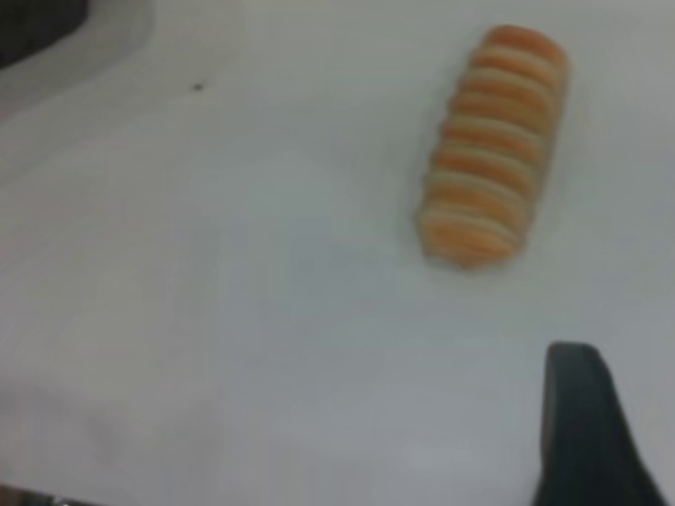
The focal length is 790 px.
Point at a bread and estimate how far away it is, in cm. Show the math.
Location: (487, 167)
Edges: (459, 264), (529, 30)
Size in the image = sqrt((529 - 459)**2 + (264 - 30)**2) = 244 px
True size ~ 14.2 cm
Depth = focal length * true size / size in the image = 790 * 14.2 / 244 = 46.0 cm
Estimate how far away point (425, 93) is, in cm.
48.7
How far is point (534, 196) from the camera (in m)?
0.427
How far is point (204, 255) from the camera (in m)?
0.455
